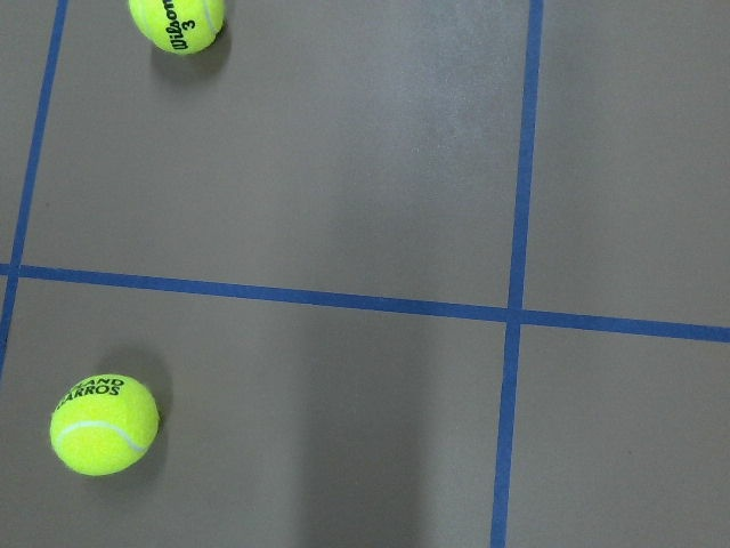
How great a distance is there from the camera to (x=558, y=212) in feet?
1.242

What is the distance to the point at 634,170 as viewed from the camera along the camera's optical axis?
1.227 ft

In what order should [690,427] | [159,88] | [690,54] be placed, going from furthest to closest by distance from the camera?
[159,88], [690,54], [690,427]

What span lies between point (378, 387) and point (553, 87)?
0.841 feet

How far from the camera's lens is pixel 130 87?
0.440 m

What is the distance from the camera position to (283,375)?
394 millimetres

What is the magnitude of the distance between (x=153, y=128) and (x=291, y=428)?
26.6 cm

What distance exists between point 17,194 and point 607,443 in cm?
50.1

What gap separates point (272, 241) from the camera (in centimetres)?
40.7

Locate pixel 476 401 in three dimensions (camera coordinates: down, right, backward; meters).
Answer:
(0.091, 0.078, -0.372)

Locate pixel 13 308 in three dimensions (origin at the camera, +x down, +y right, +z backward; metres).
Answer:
(0.030, -0.290, -0.432)

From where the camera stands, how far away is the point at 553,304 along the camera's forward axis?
1.220ft

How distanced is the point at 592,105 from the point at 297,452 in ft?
1.093

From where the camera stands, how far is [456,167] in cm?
39.3

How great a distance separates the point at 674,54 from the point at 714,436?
0.269m

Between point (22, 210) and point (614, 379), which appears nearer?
point (614, 379)

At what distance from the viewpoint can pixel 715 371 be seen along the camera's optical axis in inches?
13.86

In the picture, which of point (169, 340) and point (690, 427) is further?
point (169, 340)

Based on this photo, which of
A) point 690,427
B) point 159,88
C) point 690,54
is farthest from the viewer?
point 159,88

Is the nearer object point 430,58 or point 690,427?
point 690,427

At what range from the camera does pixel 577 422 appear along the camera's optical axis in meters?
0.361

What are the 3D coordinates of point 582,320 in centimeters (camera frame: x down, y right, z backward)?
(3.4, 15.2, -36.8)

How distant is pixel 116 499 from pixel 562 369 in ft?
1.134
